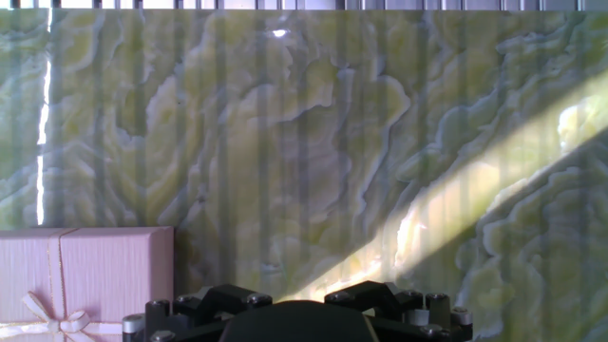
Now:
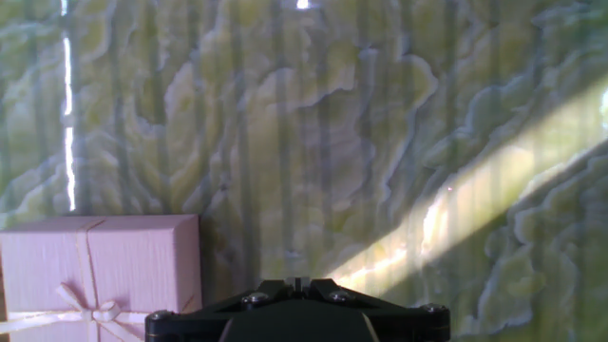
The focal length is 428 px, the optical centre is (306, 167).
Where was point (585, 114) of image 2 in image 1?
[545, 133]
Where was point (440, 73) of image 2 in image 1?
[412, 93]
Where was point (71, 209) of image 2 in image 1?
[42, 221]
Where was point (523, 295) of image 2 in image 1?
[494, 308]
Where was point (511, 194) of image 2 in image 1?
[479, 207]
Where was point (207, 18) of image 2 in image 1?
[192, 35]
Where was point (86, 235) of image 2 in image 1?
[59, 240]
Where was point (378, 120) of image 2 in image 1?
[354, 135]
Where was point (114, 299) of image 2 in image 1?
[84, 309]
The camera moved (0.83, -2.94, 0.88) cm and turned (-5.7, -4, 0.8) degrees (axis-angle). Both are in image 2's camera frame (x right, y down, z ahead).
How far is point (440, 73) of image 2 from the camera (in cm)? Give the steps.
Match in image 1: (412, 93)
Lens distortion: small
With the camera's turn undone = (412, 93) rotated by (5.7, 4, -0.8) degrees = (446, 44)
Disparity in y = 44 - 73 = -29 px
Pixels from centre = 44 - 167 = -123 px
Depth = (focal length × move down - pixels from centre × move ahead) / disparity = (428 × (-2.94) - (-123) × 0.88) / (-29) = (-1258.32 - (-108.24)) / (-29) = -1150.08 / (-29) = 39.7 cm
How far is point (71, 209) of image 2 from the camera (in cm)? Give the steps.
Match in image 1: (42, 221)
Lens distortion: small
With the camera's turn undone = (42, 221) rotated by (5.7, 4, -0.8) degrees = (84, 180)
Disparity in y = 180 - 209 = -29 px
Pixels from centre = 180 - 167 = 13 px
Depth = (focal length × move down - pixels from centre × move ahead) / disparity = (428 × (-2.94) - 13 × 0.88) / (-29) = (-1258.32 - 11.44) / (-29) = -1269.76 / (-29) = 43.8 cm
